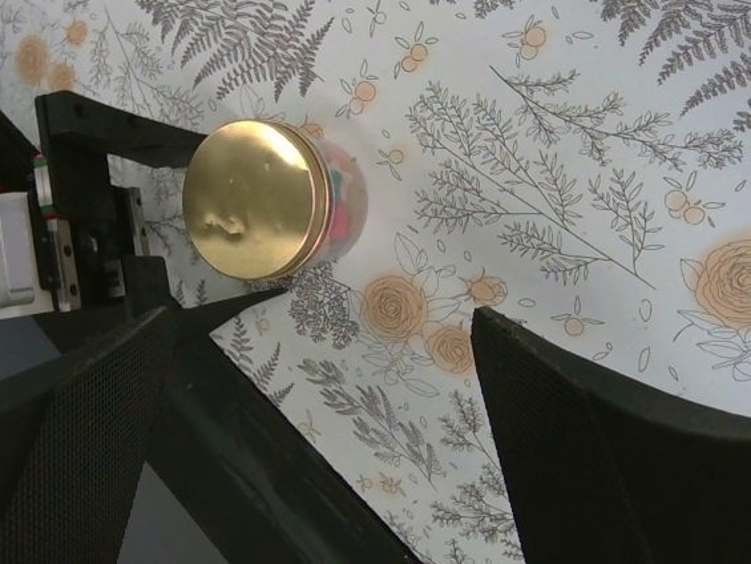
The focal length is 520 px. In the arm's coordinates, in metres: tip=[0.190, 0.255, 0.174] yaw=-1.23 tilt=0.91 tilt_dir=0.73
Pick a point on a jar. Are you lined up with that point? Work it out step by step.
Jar: at (274, 201)
Where the gripper would land if it went straight down: (449, 270)
Offset right in the picture ≈ -0.070 m
Offset up in the picture ≈ 0.036 m
Picture right, in the arm's axes = (cos(yaw), sin(yaw)) = (cos(-1.23), sin(-1.23)) = (0.334, -0.942)
Picture up, in the arm's axes = (-sin(yaw), cos(yaw)) = (0.942, 0.334)
Move = offset right * picture right + offset up * picture up = -0.070 * (0.334, -0.942) + 0.036 * (0.942, 0.334) = (0.011, 0.078) m
New position = tip + move = (0.190, 0.255) + (0.011, 0.078) = (0.201, 0.333) m
Length of the move = sqrt(0.011^2 + 0.078^2) = 0.079 m
Lined up (within 0.02 m)? 0.079 >= 0.02, so no
